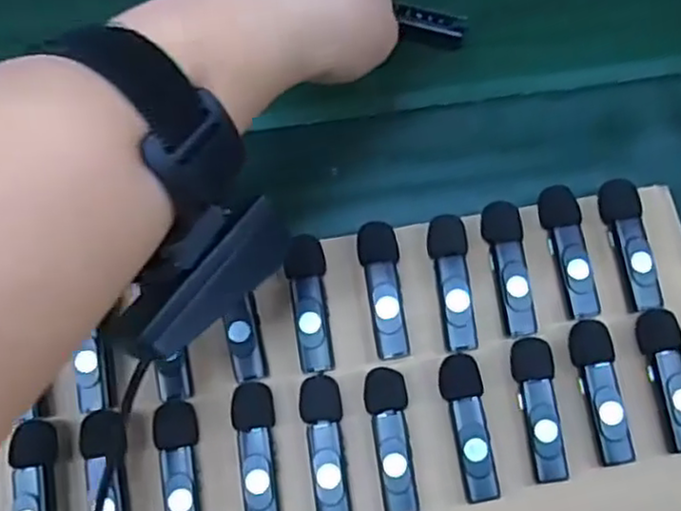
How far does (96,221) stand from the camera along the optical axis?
182 mm

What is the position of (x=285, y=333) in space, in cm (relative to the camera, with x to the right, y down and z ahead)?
(-2.6, 3.8, 33.3)

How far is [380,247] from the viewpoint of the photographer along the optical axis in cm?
33.2

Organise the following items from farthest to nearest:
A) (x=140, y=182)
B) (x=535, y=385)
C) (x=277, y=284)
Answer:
(x=277, y=284), (x=535, y=385), (x=140, y=182)

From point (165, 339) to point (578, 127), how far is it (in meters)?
0.249

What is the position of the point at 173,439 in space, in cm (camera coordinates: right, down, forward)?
(-7.4, 8.3, 31.4)

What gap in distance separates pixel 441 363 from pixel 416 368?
13mm

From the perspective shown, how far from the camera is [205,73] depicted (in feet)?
0.708

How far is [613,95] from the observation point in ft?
1.250

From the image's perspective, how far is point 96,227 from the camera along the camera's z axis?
0.600 feet

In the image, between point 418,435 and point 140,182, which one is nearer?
point 140,182

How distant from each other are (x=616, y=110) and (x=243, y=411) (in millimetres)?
252

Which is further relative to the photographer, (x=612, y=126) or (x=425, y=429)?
(x=612, y=126)

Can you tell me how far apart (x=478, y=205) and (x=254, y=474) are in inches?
6.46

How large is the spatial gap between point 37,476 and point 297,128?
0.214m

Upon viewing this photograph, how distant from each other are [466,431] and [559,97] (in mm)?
200

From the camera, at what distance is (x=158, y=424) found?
31.5cm

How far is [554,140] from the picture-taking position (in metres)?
0.363

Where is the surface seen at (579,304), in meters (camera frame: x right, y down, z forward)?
(0.113, 0.023, 0.319)

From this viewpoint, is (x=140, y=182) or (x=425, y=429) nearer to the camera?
(x=140, y=182)

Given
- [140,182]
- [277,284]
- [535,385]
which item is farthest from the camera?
[277,284]

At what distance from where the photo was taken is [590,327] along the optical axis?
0.315 meters

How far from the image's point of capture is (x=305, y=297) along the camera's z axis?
326mm
